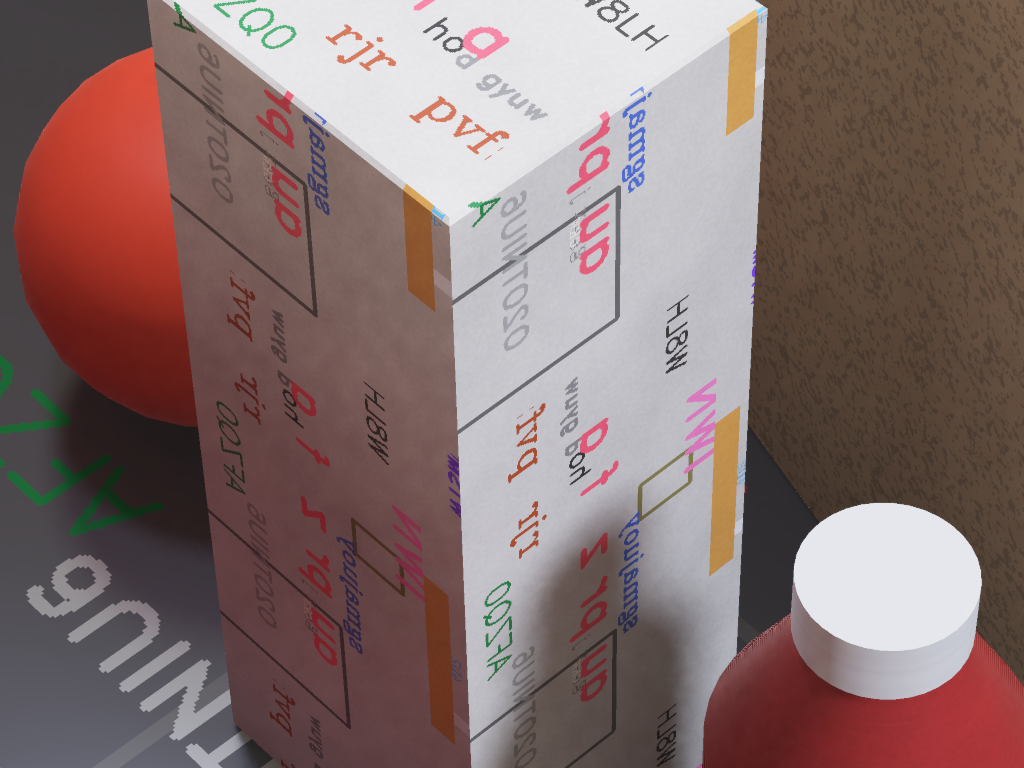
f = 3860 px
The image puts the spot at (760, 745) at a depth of 0.636 metres.
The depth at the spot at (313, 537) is 0.697 metres.
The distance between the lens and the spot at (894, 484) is 0.765 metres.
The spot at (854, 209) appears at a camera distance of 0.733 metres.
